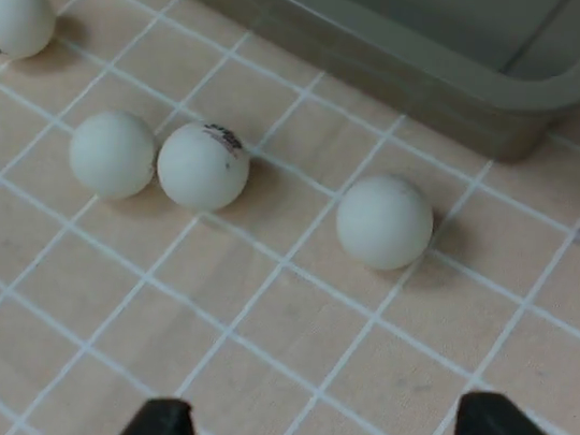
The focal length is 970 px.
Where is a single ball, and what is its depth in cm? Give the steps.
Location: (383, 222)
Endpoints: (348, 190), (422, 254)
Size in pixels = √((422 - 348)² + (254 - 190)²) = 98 px
Actual size ≈ 4.0 cm
Distance = focal length · actual size / size in pixels = 970 · 4.0 / 98 = 39.6 cm
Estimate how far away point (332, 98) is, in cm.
46.9
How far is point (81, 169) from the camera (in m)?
0.429
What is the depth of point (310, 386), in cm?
39.6
